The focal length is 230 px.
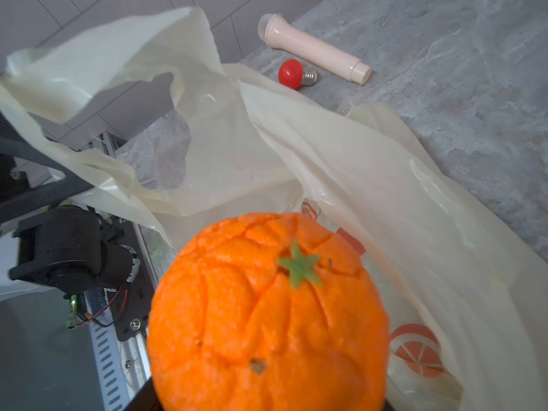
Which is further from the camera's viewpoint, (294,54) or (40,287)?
(294,54)

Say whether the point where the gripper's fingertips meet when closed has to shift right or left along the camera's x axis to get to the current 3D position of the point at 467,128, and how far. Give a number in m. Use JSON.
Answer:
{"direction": "right", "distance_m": 0.278}

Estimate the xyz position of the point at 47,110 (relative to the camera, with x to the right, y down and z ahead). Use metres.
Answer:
(-0.103, -0.040, 0.098)

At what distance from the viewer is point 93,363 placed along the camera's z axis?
0.318 meters

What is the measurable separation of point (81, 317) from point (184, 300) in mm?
409

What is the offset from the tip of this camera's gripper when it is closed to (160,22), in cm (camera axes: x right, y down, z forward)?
(-4.4, -13.1, 1.0)

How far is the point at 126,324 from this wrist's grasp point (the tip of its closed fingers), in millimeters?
336

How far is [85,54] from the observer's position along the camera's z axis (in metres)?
0.098

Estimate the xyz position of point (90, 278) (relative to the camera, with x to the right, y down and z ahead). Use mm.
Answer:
(-231, 86, 268)

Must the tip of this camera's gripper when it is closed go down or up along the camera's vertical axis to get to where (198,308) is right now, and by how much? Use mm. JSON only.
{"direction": "up", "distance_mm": 27}

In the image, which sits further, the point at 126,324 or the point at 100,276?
the point at 126,324

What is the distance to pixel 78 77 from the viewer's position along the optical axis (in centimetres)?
9.6

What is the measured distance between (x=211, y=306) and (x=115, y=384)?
1.256 feet

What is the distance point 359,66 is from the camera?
393 mm

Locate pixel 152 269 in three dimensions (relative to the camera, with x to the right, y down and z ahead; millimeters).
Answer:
(-200, 98, 359)

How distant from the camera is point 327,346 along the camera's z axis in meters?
0.062

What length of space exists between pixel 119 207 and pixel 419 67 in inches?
18.85

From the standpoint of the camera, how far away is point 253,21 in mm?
502

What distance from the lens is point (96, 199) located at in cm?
14.6

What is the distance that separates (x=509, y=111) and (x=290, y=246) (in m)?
0.443

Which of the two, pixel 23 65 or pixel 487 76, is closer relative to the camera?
pixel 23 65

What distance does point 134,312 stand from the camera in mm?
328

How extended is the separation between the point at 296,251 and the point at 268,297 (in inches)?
0.60

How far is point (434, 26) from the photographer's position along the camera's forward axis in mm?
432

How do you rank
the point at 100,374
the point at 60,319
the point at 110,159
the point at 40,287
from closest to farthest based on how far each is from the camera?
the point at 110,159 < the point at 40,287 < the point at 100,374 < the point at 60,319

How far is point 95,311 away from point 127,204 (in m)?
0.315

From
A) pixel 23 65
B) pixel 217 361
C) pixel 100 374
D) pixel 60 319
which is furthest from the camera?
pixel 60 319
